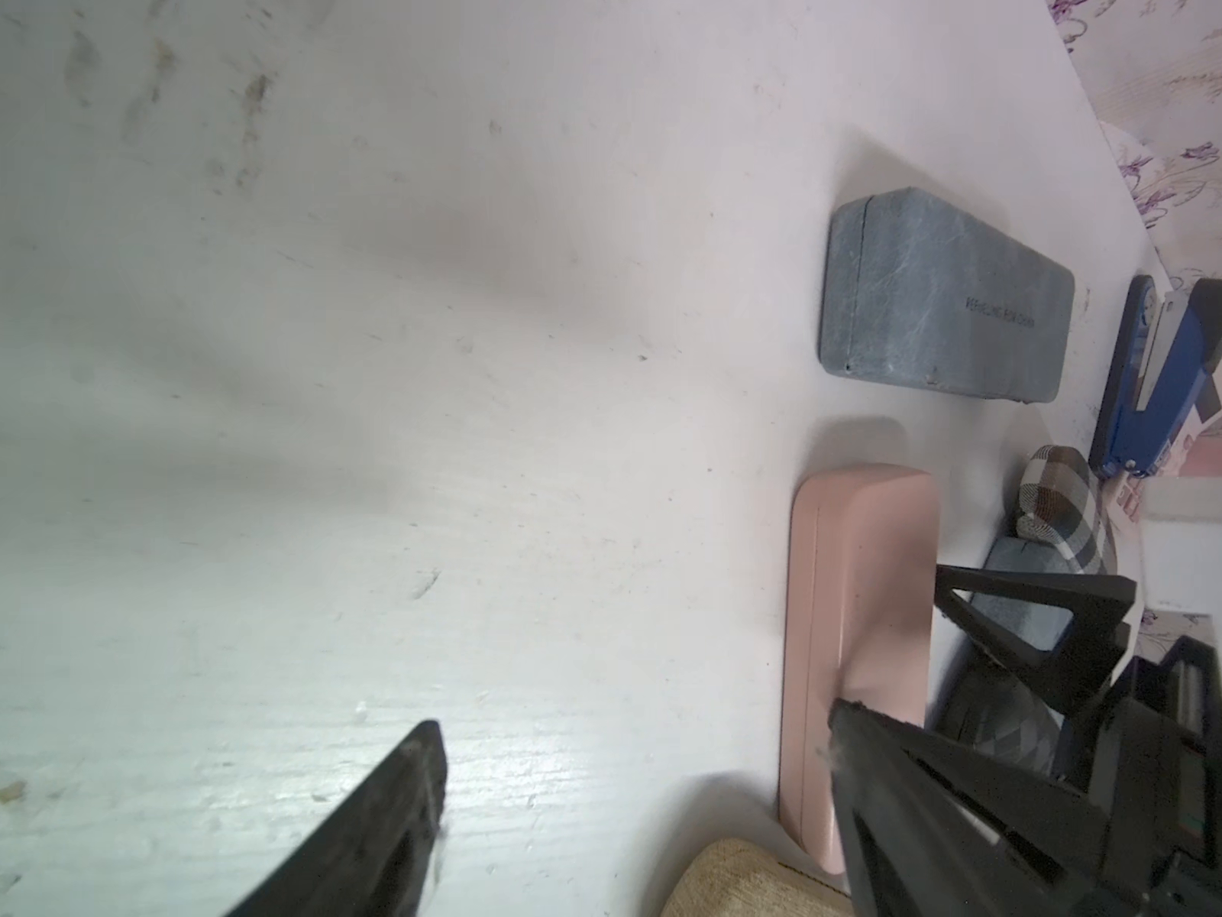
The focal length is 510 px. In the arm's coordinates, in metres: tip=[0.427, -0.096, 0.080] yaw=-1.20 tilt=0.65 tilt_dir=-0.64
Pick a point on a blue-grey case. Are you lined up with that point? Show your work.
Blue-grey case: at (948, 311)
Spot straight below the gripper: (517, 599)
Offset right in the picture ≈ 0.169 m
Offset up in the picture ≈ 0.086 m
Picture right, in the arm's axes = (cos(yaw), sin(yaw)) = (cos(-1.20), sin(-1.20)) = (0.362, -0.932)
Picture up, in the arm's axes = (-sin(yaw), cos(yaw)) = (0.932, 0.362)
Move = offset right · picture right + offset up · picture up = 0.169 · (0.362, -0.932) + 0.086 · (0.932, 0.362) = (0.141, -0.126) m
Goal = tip + move = (0.427, -0.096) + (0.141, -0.126) = (0.568, -0.222) m
Distance to move = √(0.141² + (-0.126)²) = 0.189 m
Lined up (within 0.02 m)? 0.189 ≥ 0.02, so no
